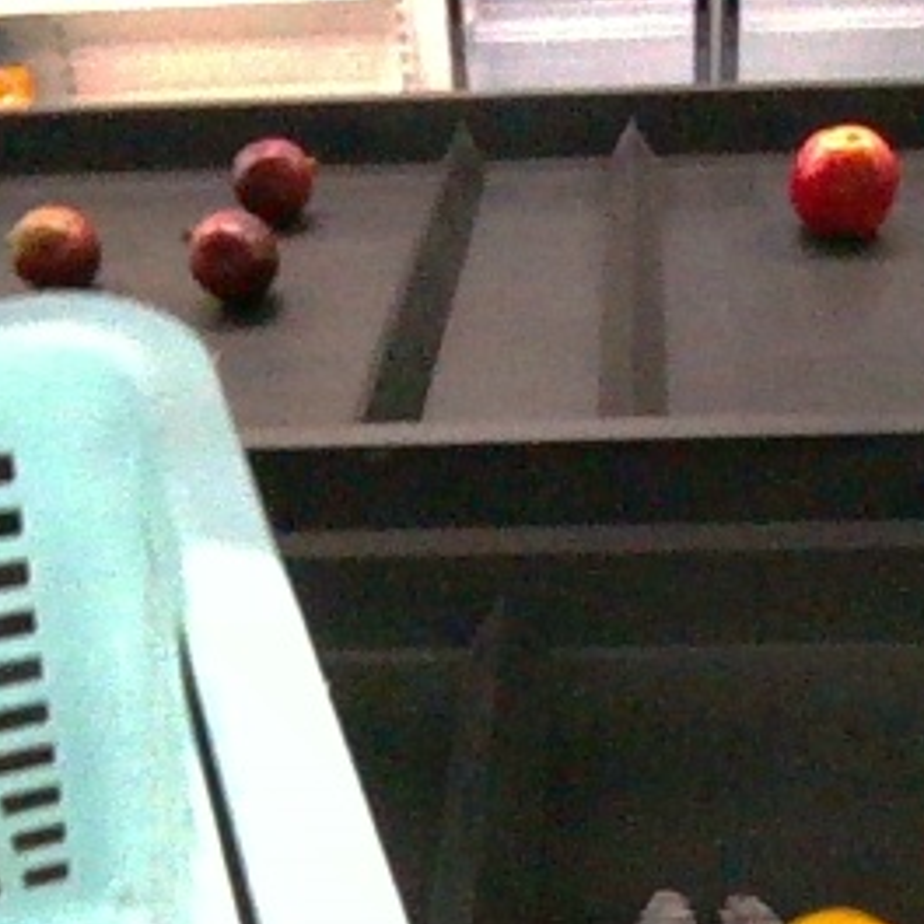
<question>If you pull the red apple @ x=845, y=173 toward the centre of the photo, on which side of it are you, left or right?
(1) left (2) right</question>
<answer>(1)</answer>
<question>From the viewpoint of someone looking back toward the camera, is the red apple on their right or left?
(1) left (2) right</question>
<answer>(1)</answer>
